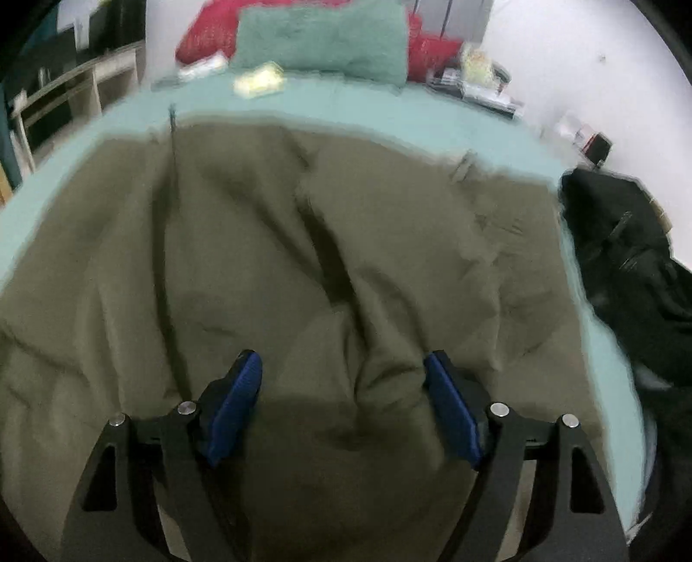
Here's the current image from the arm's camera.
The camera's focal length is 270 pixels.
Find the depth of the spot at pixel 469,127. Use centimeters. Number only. 47.5
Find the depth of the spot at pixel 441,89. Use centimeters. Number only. 66.5
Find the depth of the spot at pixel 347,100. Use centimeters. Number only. 44.3
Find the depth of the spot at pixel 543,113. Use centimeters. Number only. 109.1
